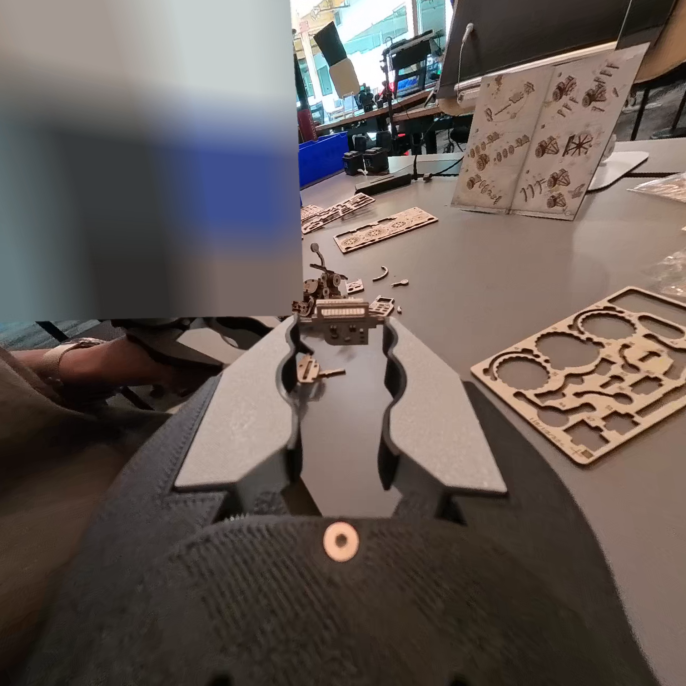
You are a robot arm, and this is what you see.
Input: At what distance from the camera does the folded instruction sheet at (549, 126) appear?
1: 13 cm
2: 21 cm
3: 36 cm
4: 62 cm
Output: 3
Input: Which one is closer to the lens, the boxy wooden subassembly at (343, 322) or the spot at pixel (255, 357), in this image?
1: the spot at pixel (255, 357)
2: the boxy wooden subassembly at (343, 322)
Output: 1
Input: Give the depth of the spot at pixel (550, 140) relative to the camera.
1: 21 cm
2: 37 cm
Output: 2
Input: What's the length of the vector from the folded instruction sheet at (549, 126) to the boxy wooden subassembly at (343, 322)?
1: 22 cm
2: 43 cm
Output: 2
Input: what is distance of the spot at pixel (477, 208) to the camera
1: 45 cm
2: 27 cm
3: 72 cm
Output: 1
